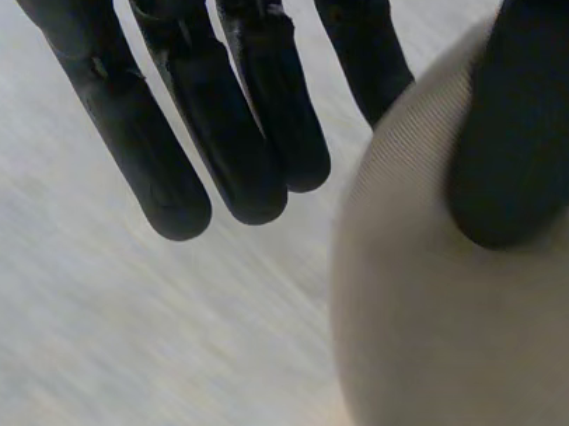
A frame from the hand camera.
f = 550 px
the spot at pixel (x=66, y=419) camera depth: 57 cm
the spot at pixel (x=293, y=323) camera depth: 65 cm
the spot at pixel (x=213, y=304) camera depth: 63 cm
